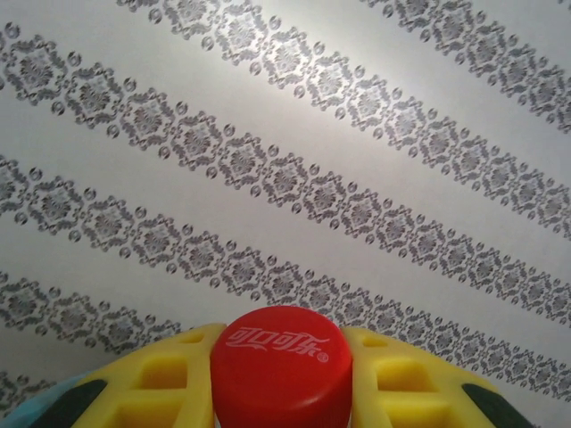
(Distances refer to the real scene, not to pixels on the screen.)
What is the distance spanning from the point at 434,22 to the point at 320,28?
5.97 inches

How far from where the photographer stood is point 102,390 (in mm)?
61

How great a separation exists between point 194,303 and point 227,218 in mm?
126

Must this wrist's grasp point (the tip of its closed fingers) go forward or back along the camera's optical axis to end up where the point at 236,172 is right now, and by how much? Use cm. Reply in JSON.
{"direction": "forward", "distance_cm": 34.6}

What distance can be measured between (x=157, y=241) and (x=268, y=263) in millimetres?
147

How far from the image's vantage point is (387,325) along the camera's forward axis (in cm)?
54.4

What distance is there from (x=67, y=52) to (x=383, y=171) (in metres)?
0.400

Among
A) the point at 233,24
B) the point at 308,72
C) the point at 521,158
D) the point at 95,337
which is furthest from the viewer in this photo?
the point at 521,158

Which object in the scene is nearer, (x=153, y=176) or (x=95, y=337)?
(x=153, y=176)

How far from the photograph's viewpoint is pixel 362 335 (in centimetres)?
8.7

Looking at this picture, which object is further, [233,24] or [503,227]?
[503,227]

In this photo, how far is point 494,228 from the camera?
539 millimetres

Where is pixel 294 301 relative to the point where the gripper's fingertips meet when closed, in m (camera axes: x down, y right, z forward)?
(0.087, 0.021, 0.409)

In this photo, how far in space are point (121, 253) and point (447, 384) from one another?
0.432 meters

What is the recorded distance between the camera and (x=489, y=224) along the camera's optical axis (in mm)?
536

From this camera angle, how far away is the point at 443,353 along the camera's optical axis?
1.905 ft

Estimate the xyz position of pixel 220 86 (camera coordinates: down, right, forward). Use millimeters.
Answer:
(-153, -69, 411)

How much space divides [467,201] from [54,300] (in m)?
0.581

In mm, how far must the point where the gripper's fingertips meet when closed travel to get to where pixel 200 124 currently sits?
366

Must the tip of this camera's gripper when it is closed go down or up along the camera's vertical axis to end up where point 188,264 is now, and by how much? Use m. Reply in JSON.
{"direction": "down", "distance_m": 0.028}

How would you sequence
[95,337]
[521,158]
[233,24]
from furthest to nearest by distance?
1. [521,158]
2. [95,337]
3. [233,24]

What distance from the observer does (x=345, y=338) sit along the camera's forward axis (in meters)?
0.090

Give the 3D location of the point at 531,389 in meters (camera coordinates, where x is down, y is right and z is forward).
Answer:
(0.317, 0.464, 0.639)

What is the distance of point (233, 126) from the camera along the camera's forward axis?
1.395 ft

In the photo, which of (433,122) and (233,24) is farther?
(433,122)

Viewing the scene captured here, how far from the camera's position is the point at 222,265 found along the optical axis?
46.7cm

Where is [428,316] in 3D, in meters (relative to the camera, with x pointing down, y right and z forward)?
(0.159, 0.237, 0.556)
